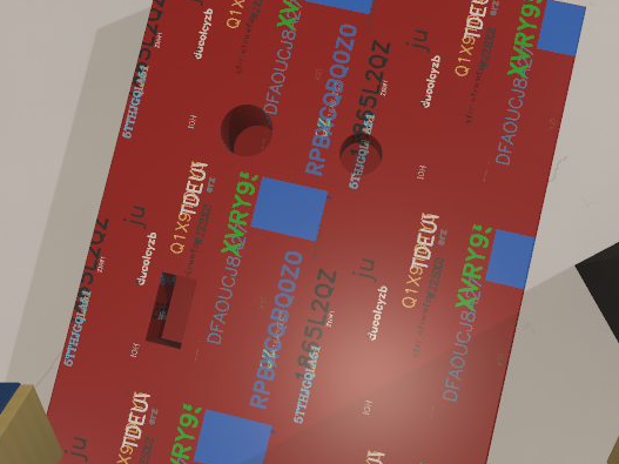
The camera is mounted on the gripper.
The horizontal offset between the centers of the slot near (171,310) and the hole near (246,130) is 0.043 meters.
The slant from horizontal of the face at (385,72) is 0 degrees.
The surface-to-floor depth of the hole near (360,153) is 0.007 meters.
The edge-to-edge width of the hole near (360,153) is 0.009 meters.
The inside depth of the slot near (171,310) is 0.010 meters.
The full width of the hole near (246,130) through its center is 0.012 meters.
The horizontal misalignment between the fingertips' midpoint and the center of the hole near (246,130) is 0.063 meters.
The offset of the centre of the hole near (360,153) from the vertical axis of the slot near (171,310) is 0.054 meters.
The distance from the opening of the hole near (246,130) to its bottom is 0.014 meters.
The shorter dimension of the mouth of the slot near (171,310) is 0.008 meters.
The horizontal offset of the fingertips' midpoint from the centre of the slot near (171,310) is 0.041 meters.
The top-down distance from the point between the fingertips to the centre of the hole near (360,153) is 0.054 meters.
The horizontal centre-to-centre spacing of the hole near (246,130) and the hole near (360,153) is 0.026 meters.
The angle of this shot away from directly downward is 9 degrees.
